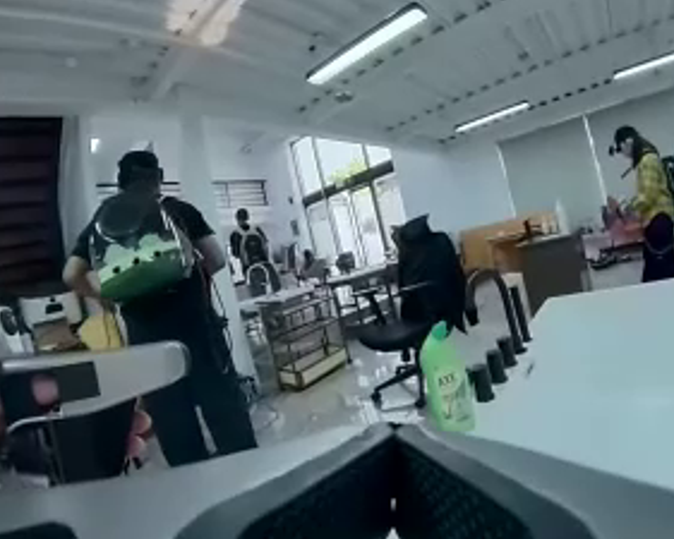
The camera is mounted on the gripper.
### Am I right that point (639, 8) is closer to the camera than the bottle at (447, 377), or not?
No

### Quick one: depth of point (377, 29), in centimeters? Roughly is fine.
It's roughly 230 cm from the lens.

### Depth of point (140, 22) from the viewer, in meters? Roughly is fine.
Point (140, 22) sits about 2.14 m away.

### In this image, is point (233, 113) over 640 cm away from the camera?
No

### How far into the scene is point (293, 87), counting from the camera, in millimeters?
Estimated at 3635 mm.

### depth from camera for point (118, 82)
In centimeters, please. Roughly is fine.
Approximately 271 cm.

